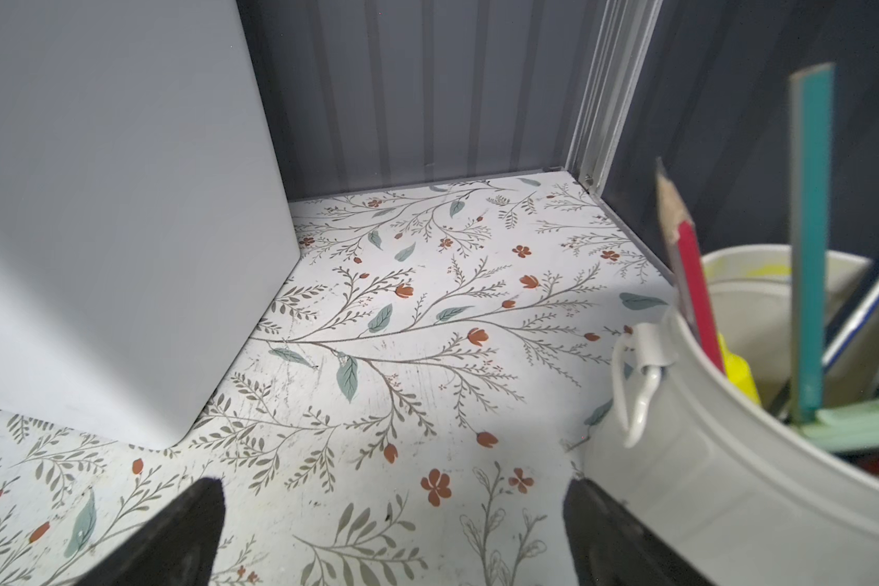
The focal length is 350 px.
Operator question: how far should I jog the arm left/right and up/down to center on the white pencil bucket seen at x=784, y=523? -> Right 4.2 inches, then down 0.3 inches.
distance from camera to the white pencil bucket seen at x=784, y=523? -> 3.8 inches.
